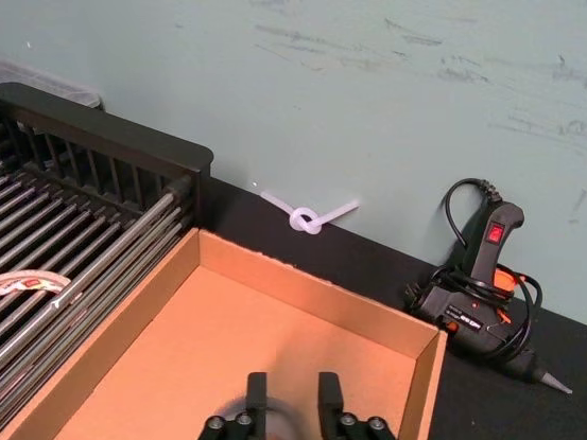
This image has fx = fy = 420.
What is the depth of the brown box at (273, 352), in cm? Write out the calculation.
Physical size ≈ 24.3 cm
Edges: (42, 387), (435, 328)
Apparent size = √((435 - 42)² + (387 - 328)²) = 397 px
Distance from the camera = focal length × physical size / apparent size = 420 × 24.3 / 397 = 25.7 cm
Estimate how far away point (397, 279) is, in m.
0.36
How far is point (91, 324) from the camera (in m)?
0.26
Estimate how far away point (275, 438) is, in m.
0.26
